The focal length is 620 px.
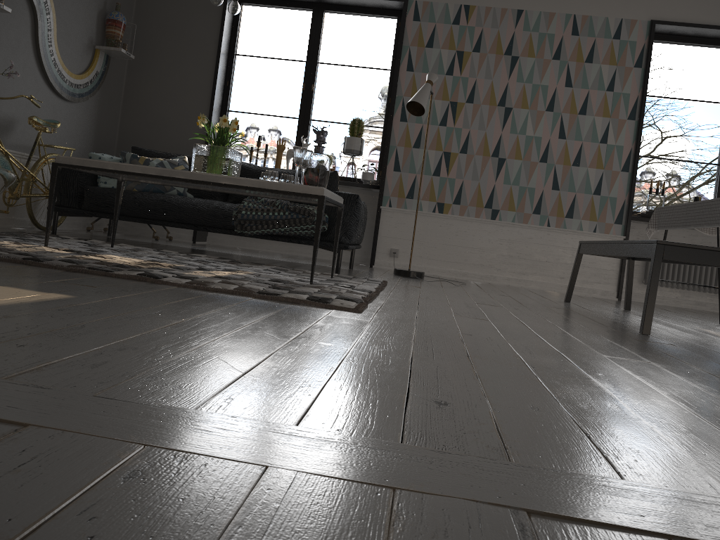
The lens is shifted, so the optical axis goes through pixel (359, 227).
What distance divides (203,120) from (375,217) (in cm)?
307

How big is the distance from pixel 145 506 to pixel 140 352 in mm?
697

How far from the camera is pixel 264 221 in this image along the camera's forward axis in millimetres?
4339

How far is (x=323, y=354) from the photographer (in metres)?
1.50

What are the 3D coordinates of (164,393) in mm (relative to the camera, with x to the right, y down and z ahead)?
(-318, 270, 1011)

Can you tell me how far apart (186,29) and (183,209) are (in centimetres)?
265

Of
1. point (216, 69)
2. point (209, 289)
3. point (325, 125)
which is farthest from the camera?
point (325, 125)

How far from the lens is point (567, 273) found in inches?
229

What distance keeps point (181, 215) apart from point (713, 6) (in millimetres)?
5115

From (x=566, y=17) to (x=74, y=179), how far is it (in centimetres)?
456

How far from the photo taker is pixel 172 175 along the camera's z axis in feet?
10.4

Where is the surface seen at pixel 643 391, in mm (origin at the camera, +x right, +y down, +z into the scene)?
(706, 409, 1553)

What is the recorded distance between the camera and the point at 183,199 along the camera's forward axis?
458 cm

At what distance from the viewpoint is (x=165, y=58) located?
6296mm

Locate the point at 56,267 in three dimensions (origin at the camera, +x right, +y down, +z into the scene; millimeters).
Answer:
(-1230, 162, 2522)

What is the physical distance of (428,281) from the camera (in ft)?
15.8

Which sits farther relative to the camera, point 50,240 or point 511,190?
point 511,190

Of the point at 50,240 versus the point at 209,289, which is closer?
the point at 209,289

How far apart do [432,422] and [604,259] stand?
5.21 m

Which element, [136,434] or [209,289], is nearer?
[136,434]

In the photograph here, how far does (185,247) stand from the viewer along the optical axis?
210 inches

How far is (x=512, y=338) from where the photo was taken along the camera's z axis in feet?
7.39

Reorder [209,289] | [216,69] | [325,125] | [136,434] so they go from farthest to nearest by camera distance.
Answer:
[325,125]
[216,69]
[209,289]
[136,434]
